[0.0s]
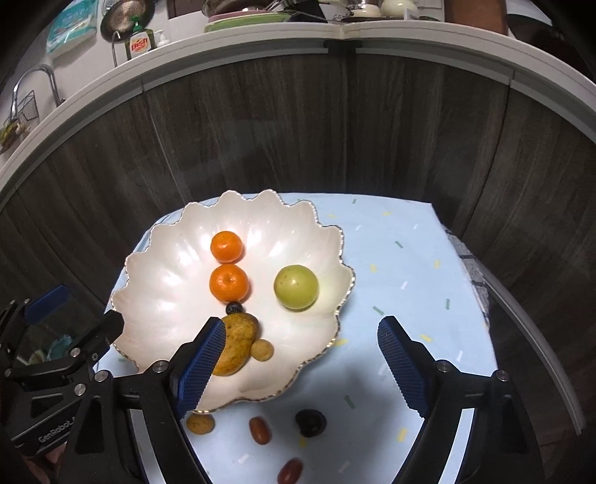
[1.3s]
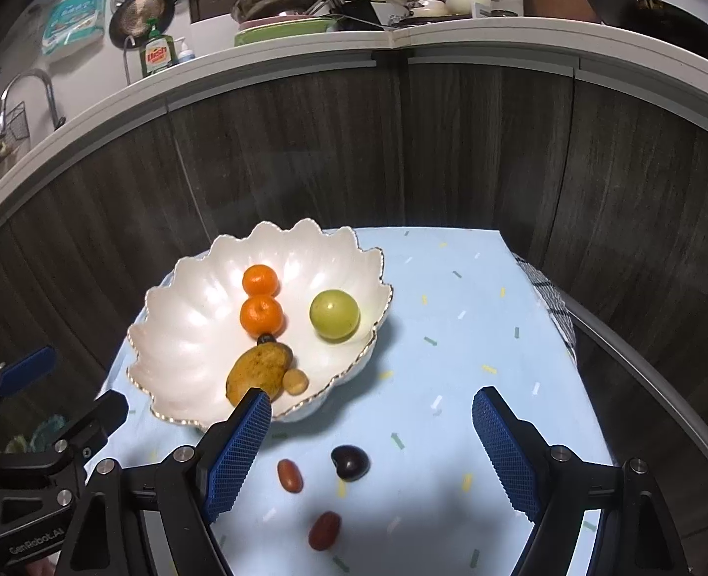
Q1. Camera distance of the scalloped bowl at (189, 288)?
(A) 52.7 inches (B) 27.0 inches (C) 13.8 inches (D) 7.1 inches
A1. (C) 13.8 inches

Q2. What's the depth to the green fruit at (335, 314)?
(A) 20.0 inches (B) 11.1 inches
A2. (B) 11.1 inches

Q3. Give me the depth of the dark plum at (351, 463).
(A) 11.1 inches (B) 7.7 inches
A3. (B) 7.7 inches

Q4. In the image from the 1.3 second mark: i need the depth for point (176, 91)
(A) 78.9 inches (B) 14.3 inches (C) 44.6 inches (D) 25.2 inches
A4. (B) 14.3 inches

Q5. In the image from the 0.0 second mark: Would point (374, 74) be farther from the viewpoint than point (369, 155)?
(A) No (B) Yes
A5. (A) No

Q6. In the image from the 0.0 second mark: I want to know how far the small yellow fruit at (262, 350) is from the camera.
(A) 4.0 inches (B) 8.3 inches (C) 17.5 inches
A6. (B) 8.3 inches

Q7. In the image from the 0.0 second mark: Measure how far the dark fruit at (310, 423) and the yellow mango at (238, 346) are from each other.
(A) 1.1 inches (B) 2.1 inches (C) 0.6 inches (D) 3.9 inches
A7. (D) 3.9 inches

